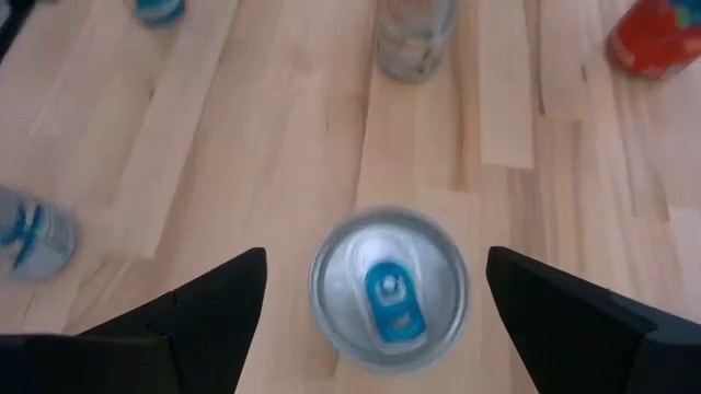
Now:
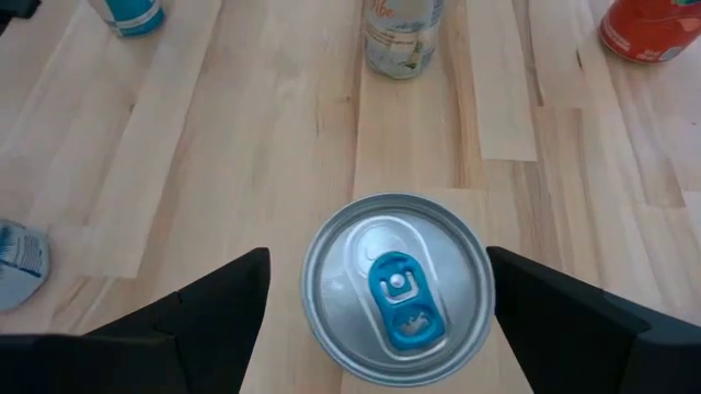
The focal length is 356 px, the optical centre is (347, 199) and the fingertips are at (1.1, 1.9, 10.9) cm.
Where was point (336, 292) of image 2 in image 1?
[337, 290]
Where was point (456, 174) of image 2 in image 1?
[455, 177]
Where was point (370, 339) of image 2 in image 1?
[364, 331]
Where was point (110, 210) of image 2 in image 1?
[130, 194]
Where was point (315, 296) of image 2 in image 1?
[320, 291]
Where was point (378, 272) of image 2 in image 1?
[373, 277]
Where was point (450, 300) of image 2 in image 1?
[432, 303]
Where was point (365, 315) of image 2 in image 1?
[359, 311]
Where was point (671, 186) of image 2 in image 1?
[659, 201]
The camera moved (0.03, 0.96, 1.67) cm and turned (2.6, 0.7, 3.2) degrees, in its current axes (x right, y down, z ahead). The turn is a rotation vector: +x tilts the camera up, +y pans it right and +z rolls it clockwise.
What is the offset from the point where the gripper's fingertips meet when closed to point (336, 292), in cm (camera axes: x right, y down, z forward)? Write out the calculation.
Match in image 1: (337, 290)
Lens distortion: small
Corrected for the turn = (337, 290) rotated by (-2.6, -0.7, -3.2) degrees = (338, 308)
Parallax in y = 308 − 292 = 16 px
Pixels from centre = 308 − 199 = 109 px
Depth = (focal length × move down − pixels from centre × move ahead) / parallax = (356 × 0.96 − 109 × 1.67) / 16 = (341.76 − 182.03) / 16 = 159.73 / 16 = 10.0 cm
Right of the camera = (x − centre x) × depth / focal length = (336 − 347) × 10.0 / 356 = -0.3 cm
Down from the camera = (y − centre y) × depth / focal length = (292 − 199) × 10.0 / 356 = 2.6 cm
From the fingertips = (right, down, depth) − fingertips = (-0.3, 2.6, 10.0) − (1.1, 1.9, 10.9) = (-1.4, 0.7, -0.9) cm
Would the fingertips close on that exact spot? yes
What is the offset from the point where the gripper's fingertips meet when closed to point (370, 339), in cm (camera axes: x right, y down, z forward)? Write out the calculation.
Match in image 1: (364, 331)
Lens distortion: small, but the shift is too small to rely on once the turn is undone
Estimated depth ≈ 9.0 cm
Right of the camera = (x − centre x) × depth / focal length = (370 − 347) × 9.0 / 356 = 0.6 cm
Down from the camera = (y − centre y) × depth / focal length = (339 − 199) × 9.0 / 356 = 3.5 cm
From the fingertips = (right, down, depth) − fingertips = (0.6, 3.5, 9.0) − (1.1, 1.9, 10.9) = (-0.5, 1.6, -1.9) cm
Would the fingertips close on that exact spot? yes
